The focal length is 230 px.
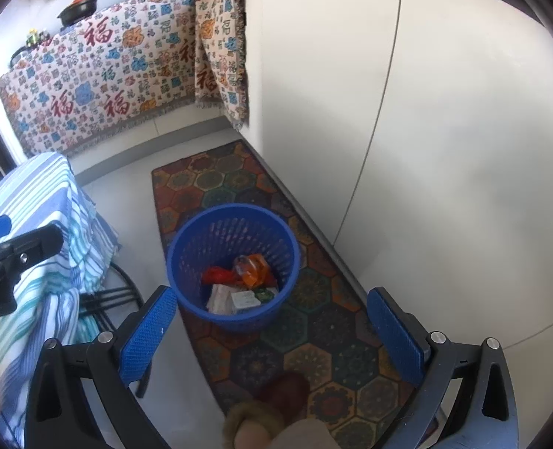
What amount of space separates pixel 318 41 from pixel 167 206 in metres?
0.76

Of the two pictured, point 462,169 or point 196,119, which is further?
point 196,119

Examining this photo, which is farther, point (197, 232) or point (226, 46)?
point (226, 46)

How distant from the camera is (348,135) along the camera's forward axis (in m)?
0.38

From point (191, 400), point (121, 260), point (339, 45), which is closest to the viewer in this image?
point (339, 45)

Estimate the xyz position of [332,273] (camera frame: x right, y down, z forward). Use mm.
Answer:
(169, 146, 661)

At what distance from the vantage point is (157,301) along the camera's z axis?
0.09 meters

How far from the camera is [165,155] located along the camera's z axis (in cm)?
100.5

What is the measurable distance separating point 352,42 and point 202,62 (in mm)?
710

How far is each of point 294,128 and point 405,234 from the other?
14.18 inches

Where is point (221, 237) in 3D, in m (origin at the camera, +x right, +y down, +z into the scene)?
(-0.131, 0.032, 0.532)

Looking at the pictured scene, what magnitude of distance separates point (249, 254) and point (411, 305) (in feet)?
1.35

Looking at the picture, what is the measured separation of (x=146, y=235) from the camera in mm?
730

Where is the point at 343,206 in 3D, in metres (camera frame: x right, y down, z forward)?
(0.145, -0.039, 0.483)

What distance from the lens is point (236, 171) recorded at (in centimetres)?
92.9

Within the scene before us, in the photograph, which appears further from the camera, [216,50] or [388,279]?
[216,50]

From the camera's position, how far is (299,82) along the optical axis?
1.388 ft

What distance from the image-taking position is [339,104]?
0.35 m

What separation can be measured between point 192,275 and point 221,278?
7.8 cm

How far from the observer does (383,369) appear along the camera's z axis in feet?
1.58

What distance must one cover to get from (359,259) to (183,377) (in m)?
0.56

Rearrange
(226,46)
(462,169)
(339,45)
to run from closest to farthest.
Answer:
1. (462,169)
2. (339,45)
3. (226,46)

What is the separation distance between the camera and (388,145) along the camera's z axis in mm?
302
